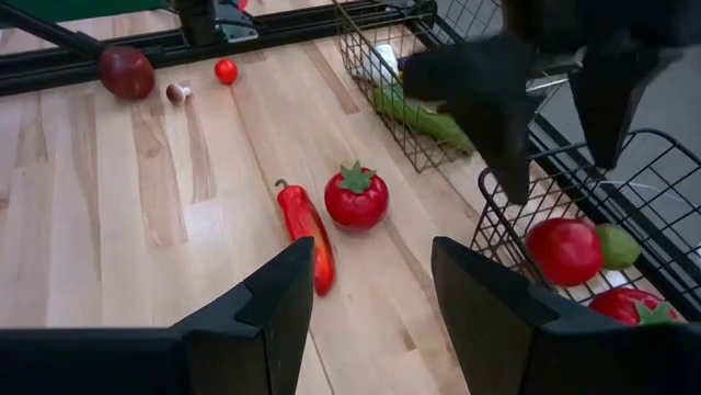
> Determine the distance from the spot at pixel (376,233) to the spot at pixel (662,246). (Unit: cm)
31.2 cm
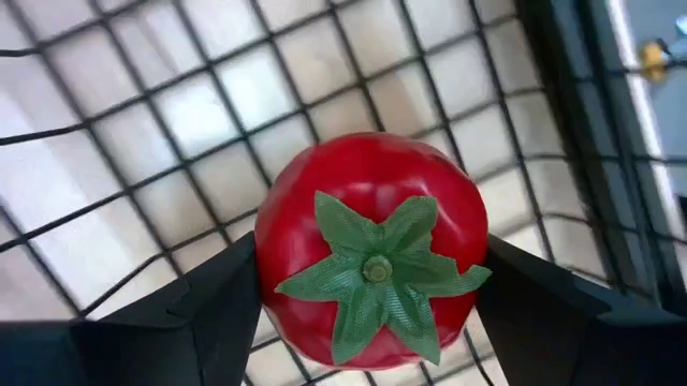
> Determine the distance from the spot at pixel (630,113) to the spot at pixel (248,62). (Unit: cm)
14.6 cm
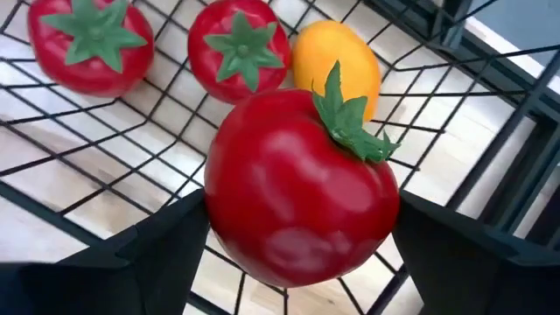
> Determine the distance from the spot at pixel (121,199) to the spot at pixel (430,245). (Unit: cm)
23.2 cm
